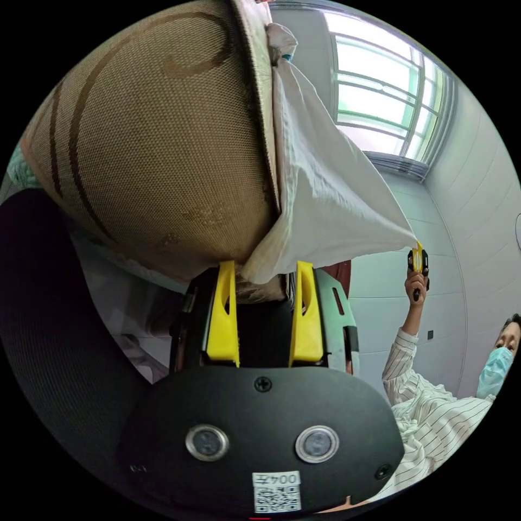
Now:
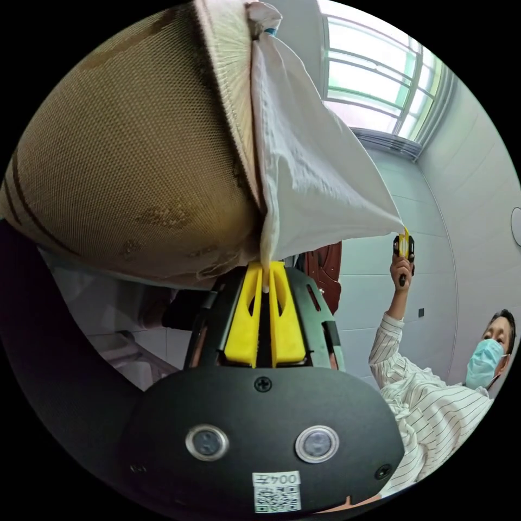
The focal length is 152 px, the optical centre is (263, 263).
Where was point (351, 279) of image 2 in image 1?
[362, 302]
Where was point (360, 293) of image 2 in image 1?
[371, 315]
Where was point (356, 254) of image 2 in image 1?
[367, 277]
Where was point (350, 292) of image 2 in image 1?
[362, 314]
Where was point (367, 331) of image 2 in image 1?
[378, 355]
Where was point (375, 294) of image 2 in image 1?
[386, 316]
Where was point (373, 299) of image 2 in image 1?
[385, 321]
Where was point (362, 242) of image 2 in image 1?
[373, 264]
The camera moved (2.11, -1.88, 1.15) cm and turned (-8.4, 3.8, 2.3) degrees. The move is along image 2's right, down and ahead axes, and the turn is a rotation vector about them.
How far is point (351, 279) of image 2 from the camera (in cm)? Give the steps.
In image 1: (362, 302)
Lens distortion: too large to triangulate
Estimated depth ~ 159.6 cm
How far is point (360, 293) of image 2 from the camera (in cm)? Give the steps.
In image 1: (371, 315)
Lens distortion: too large to triangulate
Estimated depth ~ 154.9 cm
